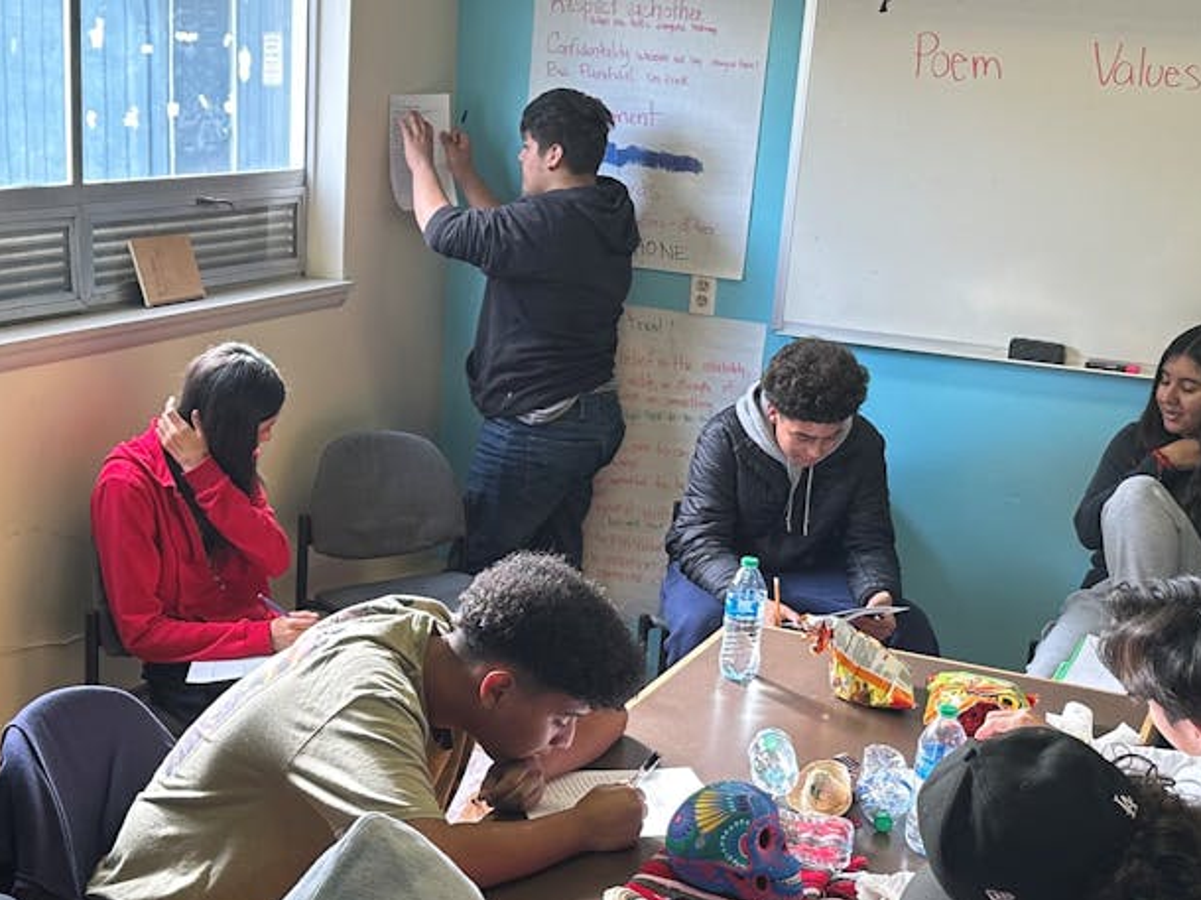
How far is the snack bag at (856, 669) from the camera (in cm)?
277.5
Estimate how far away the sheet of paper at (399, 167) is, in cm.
458.2
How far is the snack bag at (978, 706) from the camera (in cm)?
271.5
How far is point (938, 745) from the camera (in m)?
2.480
